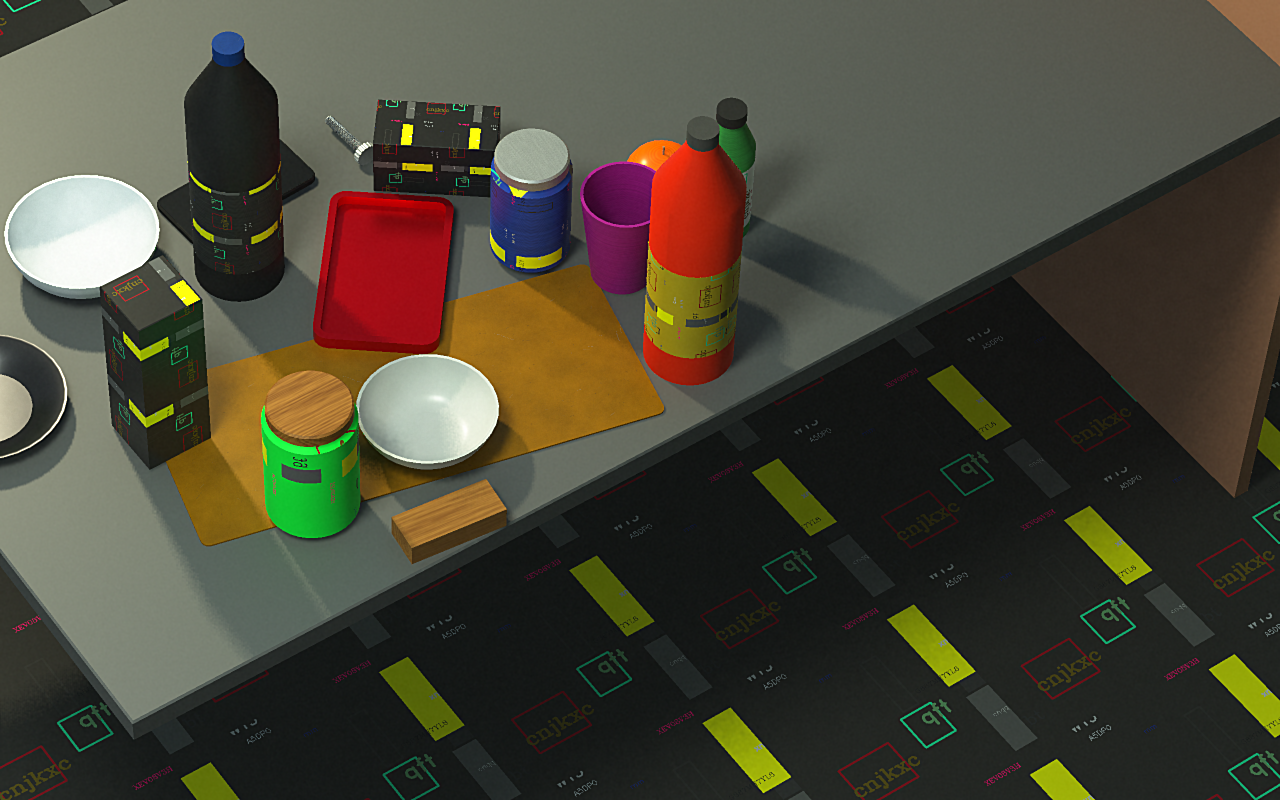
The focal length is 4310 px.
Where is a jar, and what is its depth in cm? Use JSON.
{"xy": [531, 200], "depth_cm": 414.1}
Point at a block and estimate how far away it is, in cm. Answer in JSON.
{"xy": [449, 521], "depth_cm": 399.6}
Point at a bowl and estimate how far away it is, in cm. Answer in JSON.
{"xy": [81, 234], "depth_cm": 423.6}
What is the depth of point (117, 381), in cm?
401.1
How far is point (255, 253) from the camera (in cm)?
414.7
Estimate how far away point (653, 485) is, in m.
4.89
